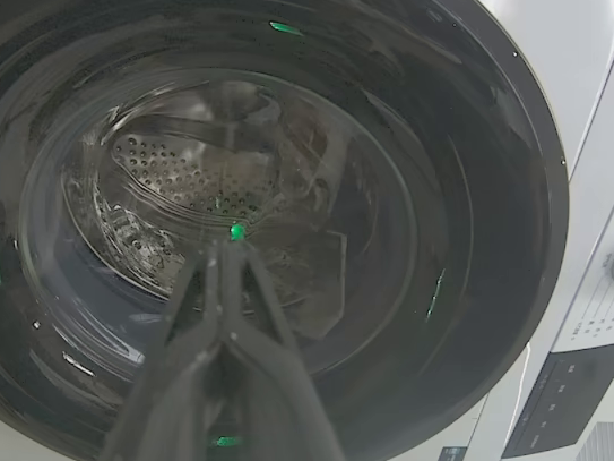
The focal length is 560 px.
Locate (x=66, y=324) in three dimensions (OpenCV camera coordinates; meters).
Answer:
(-0.213, 0.083, 0.468)

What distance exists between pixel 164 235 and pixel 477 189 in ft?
0.868

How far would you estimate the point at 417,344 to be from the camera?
0.474 m

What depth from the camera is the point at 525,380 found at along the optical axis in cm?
56.7

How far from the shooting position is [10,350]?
0.447 m

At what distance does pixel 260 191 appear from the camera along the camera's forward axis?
1.536 feet

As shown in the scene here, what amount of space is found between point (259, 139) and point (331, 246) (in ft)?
0.377

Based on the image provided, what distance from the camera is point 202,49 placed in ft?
1.107

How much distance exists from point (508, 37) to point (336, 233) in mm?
202

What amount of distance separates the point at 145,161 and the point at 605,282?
409 millimetres

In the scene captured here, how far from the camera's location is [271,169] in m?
0.452

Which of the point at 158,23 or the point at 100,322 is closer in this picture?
the point at 158,23

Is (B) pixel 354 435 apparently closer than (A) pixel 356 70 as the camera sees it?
No

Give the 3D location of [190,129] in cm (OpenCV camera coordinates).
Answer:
(-9.1, -7.9, 42.7)

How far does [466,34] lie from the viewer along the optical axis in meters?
0.335

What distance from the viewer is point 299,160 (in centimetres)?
44.0

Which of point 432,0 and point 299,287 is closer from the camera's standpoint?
point 432,0

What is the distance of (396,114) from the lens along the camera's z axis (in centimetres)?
37.3

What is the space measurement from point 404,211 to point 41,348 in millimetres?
327

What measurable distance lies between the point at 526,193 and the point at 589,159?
78 millimetres

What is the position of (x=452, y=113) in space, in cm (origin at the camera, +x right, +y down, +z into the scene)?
(9.2, -7.5, 36.7)
